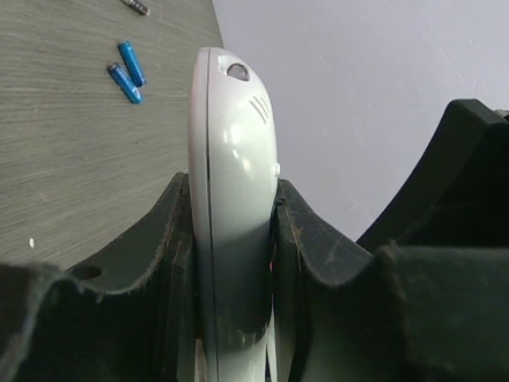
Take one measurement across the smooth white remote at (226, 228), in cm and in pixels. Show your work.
Actual span ≈ 1.8 cm
Edge pixels: (193, 228), (271, 228)
Span in the image = 271 − 193 = 78 px
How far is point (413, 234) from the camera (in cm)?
15.7
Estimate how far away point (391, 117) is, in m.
0.728
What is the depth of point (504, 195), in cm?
15.2
